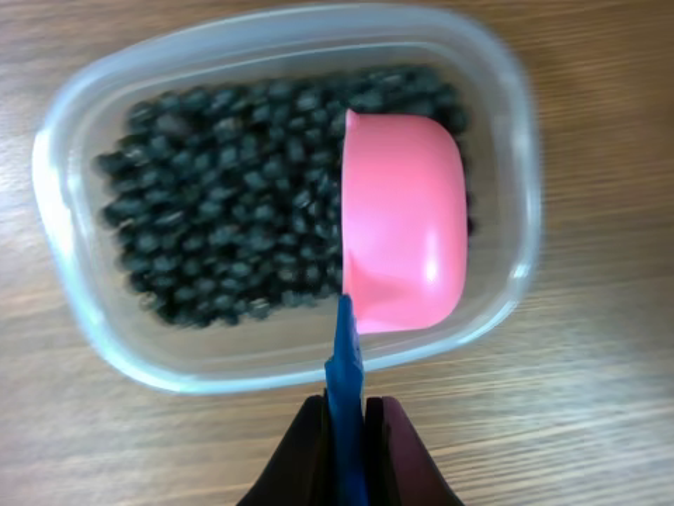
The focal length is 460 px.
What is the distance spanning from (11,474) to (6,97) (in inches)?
7.71

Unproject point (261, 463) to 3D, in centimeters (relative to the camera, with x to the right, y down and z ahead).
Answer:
(-4.2, 11.8, 25.7)

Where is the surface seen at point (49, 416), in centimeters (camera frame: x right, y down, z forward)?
(-15.1, 8.6, 24.3)

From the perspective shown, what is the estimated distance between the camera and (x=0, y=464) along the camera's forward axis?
249 millimetres

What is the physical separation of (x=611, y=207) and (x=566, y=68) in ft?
0.24

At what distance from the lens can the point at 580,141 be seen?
0.723 ft

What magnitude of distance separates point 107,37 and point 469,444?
0.28m

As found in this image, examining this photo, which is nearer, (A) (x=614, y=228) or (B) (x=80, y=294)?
(B) (x=80, y=294)

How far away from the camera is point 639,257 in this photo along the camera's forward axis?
237 millimetres

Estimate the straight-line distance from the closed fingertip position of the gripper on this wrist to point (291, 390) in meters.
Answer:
0.16

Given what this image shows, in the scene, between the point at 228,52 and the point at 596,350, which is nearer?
the point at 228,52

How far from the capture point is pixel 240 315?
18.9cm

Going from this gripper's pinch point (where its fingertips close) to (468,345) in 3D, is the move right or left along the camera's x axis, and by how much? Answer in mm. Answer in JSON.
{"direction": "right", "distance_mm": 68}

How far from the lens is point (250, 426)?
0.25m

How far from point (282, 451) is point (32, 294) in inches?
8.29

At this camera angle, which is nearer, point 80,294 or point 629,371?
point 80,294

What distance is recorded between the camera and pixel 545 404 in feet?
0.84

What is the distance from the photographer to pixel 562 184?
225mm

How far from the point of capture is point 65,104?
0.14 meters

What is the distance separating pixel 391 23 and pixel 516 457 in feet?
0.81

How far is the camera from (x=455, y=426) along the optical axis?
10.12 inches

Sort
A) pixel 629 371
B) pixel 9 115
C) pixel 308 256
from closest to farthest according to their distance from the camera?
pixel 308 256 < pixel 9 115 < pixel 629 371

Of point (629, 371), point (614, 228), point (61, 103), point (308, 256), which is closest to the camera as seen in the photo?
point (61, 103)

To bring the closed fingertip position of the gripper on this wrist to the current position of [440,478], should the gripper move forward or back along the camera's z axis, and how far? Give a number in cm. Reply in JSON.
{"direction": "back", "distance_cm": 3.3}

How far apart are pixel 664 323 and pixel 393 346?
0.19m

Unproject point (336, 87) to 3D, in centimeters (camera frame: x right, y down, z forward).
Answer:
(0.0, -6.1, 16.7)

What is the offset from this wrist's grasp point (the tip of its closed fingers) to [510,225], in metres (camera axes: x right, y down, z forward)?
(0.057, -0.044, 0.063)
